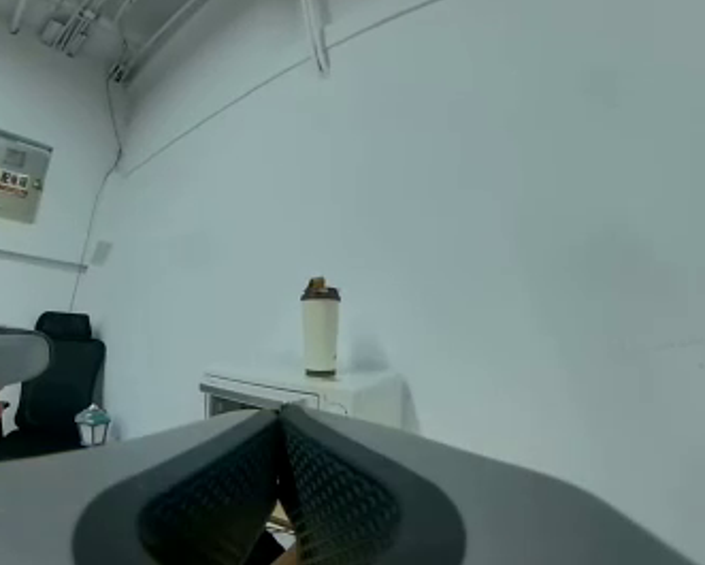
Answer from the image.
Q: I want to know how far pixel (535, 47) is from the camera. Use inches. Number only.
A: 28.8
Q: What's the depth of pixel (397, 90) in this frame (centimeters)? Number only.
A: 91.3
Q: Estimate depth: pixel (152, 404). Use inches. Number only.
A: 50.8
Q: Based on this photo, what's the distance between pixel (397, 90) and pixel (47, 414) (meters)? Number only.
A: 2.315
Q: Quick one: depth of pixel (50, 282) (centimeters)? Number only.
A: 148.0
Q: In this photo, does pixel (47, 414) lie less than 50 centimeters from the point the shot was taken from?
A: No.
